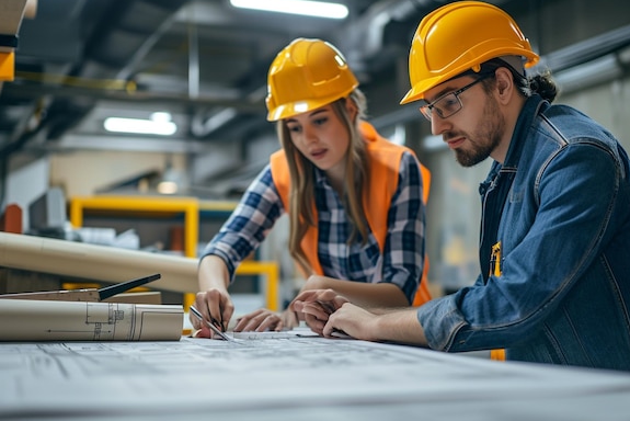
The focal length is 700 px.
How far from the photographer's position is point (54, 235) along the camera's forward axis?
2.70 meters

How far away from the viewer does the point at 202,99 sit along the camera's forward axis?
674 centimetres

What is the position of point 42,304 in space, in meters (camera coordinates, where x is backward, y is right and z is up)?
(-1.35, -0.52, -0.18)

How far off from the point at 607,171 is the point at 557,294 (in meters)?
0.24

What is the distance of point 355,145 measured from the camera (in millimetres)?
2148

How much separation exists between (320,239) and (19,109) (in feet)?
24.1

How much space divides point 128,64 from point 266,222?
4.40 m

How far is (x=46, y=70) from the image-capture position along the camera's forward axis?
6383 millimetres

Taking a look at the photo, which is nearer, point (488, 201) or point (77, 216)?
point (488, 201)

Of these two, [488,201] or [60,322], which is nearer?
[60,322]

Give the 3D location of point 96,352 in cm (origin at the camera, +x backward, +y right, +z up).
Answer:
(-113, -35, -23)

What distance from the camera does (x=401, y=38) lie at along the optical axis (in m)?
6.03

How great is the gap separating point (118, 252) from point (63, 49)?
2.91 metres

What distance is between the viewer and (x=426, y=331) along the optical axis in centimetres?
131

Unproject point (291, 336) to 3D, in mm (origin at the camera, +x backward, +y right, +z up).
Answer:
(-1574, -52, -282)

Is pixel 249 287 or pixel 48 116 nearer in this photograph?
pixel 249 287

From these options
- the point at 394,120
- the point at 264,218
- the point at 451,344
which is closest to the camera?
the point at 451,344

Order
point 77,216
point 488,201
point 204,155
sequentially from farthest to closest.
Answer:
point 204,155
point 77,216
point 488,201

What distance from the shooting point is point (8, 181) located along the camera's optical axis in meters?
10.1

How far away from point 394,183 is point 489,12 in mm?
611

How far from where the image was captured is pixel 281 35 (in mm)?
8345

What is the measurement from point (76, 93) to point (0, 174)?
4317 mm

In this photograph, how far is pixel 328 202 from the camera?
88.4 inches
